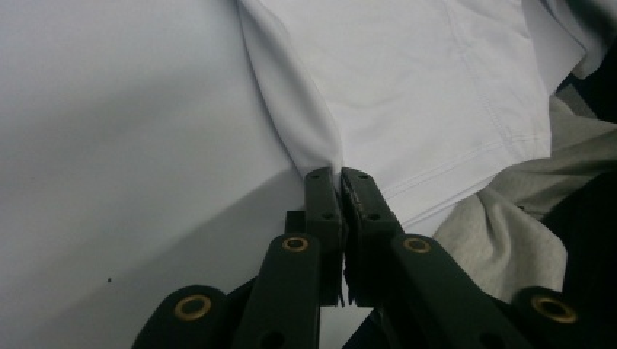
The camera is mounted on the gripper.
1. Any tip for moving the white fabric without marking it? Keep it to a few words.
Grip an edge, lift gently, don't drag
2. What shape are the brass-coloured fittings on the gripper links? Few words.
Round, ring-shaped
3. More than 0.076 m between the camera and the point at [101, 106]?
yes
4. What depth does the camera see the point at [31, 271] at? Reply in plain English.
I'd estimate 0.081 m.
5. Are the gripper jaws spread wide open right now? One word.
No
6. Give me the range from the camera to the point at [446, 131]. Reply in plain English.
0.156 m or so.
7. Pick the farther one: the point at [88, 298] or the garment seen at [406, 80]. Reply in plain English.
The garment seen at [406, 80] is farther.
